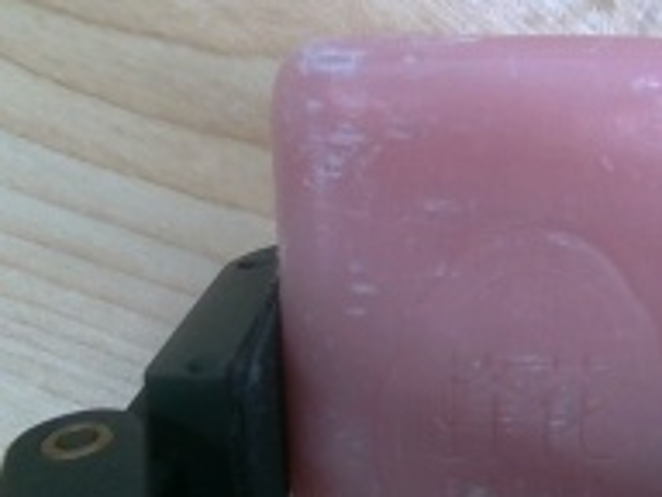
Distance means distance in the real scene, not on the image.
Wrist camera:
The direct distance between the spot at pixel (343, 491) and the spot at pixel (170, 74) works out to 7.6 centimetres.
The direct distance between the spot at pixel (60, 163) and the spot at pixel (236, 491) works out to 7.8 centimetres.
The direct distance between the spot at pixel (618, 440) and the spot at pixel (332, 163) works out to 3.9 centimetres.
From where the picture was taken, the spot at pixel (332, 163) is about 7.2 centimetres away.
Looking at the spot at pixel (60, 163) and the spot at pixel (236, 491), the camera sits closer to the spot at pixel (236, 491).
